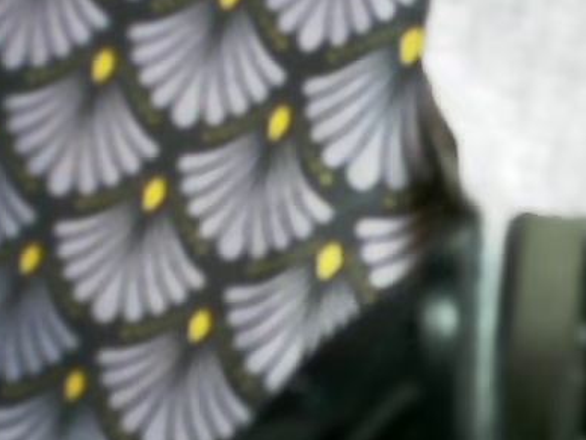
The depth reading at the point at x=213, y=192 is sixteen centimetres.
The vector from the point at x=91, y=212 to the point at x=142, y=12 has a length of four centimetres.
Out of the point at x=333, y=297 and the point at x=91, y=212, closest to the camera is the point at x=333, y=297.
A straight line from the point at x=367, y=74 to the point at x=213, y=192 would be four centimetres long.
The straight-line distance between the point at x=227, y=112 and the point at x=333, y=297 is four centimetres.
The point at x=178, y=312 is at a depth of sixteen centimetres.
